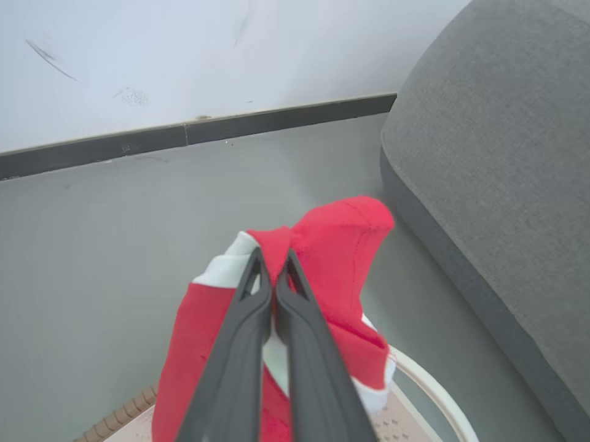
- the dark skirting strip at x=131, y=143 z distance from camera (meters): 0.534
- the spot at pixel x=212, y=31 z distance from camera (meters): 0.441
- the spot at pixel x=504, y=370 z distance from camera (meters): 0.421
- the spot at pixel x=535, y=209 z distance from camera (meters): 0.283
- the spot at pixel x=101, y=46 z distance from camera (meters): 0.397
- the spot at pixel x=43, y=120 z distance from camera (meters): 0.442
